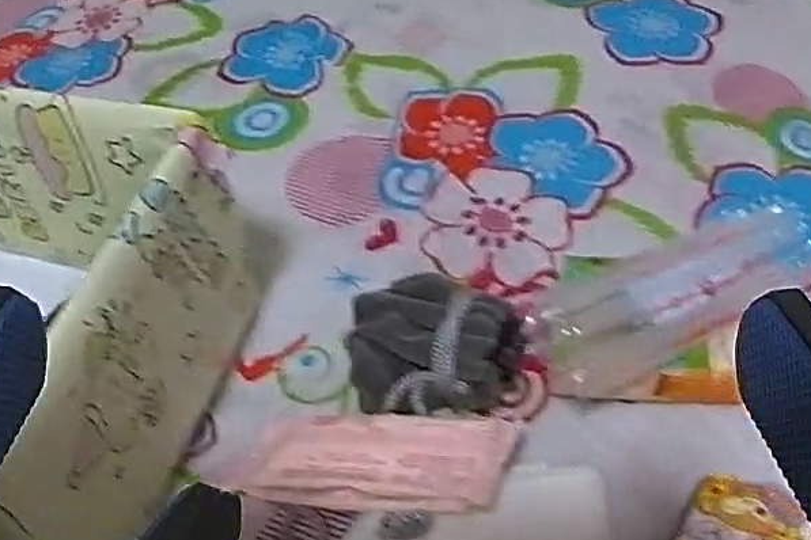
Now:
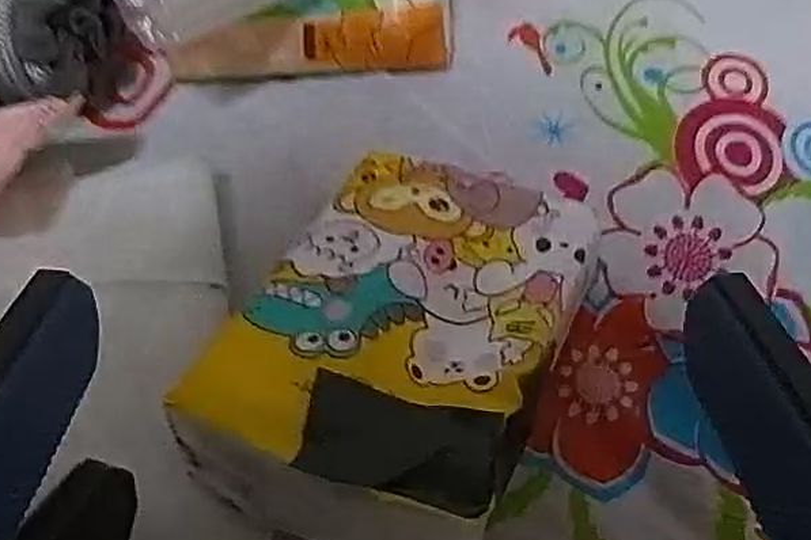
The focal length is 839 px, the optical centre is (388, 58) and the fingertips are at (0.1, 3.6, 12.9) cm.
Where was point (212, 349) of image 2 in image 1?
out of view
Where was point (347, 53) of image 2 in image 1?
[680, 392]
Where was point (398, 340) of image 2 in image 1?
out of view
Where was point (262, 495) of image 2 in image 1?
out of view
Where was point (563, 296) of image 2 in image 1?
out of view
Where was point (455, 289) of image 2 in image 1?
out of view
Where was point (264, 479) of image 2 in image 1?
out of view
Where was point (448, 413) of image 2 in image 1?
out of view
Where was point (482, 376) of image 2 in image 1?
out of view
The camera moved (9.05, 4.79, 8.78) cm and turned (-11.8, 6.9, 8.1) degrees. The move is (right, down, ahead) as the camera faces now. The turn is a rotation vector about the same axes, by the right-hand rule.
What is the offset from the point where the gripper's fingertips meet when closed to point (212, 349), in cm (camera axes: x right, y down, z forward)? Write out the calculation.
In image 1: out of view, so can't triangulate
Depth ≈ 12.3 cm
Right of the camera ≈ -2.7 cm
Down from the camera ≈ 4.5 cm
From the fingertips = (right, down, depth) - fingertips = (-2.7, 4.5, 12.3) - (0.1, 3.6, 12.9) = (-2.8, 0.9, -0.6) cm
Would the fingertips close on that exact spot? maybe
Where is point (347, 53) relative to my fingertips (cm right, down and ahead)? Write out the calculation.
In image 1: (680, 392)
Lens distortion: too large to triangulate
Depth ≈ 20.3 cm
Right of the camera = (x - centre x) * depth / focal length = (347 - 388) * 20.3 / 839 = -1.0 cm
Down from the camera = (y - centre y) * depth / focal length = (53 - 58) * 20.3 / 839 = -0.1 cm
From the fingertips = (right, down, depth) - fingertips = (-1.0, -0.1, 20.3) - (0.1, 3.6, 12.9) = (-1.1, -3.7, 7.4) cm
Would the fingertips close on that exact spot? no
